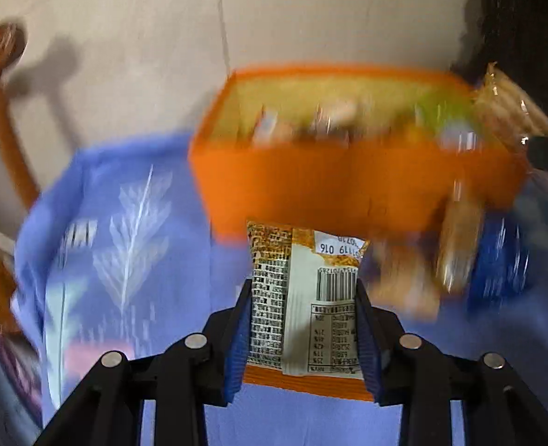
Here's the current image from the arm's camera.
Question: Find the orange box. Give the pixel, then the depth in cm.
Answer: x=353, y=190, 22.9 centimetres

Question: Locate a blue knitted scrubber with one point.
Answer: I don't see a blue knitted scrubber.

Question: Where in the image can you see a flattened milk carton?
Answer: I'd need a view that shows the flattened milk carton, and this one doesn't.

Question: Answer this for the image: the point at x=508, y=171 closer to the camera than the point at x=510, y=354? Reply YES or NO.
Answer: NO.

